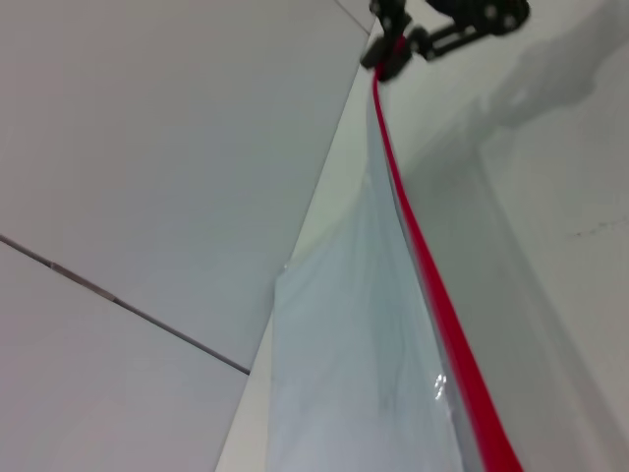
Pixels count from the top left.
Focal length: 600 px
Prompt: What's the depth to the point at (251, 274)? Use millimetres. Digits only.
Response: 452

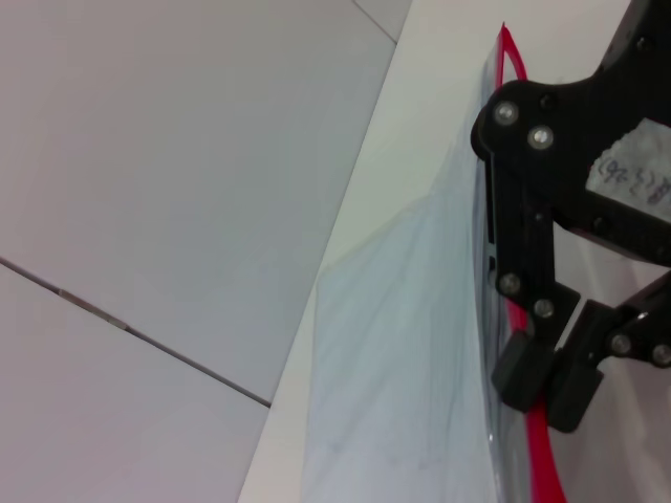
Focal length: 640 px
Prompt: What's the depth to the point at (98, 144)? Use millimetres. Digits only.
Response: 382

